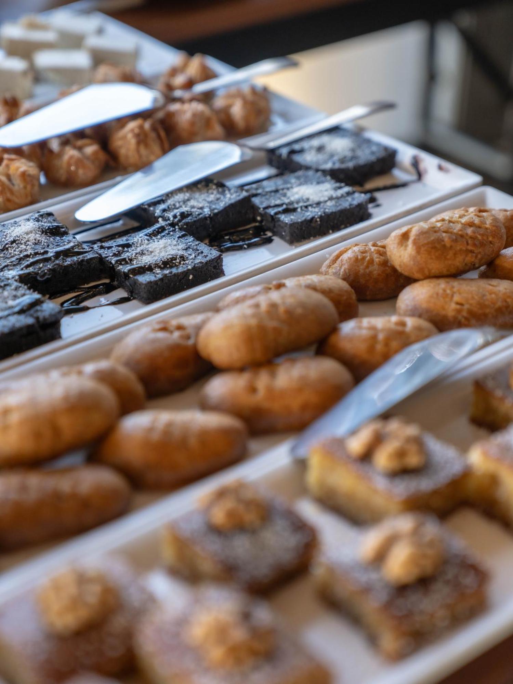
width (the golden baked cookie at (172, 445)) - 0.032m.
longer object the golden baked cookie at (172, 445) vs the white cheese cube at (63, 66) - The golden baked cookie.
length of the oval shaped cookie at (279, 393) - 0.069m.
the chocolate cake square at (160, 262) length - 0.068m.
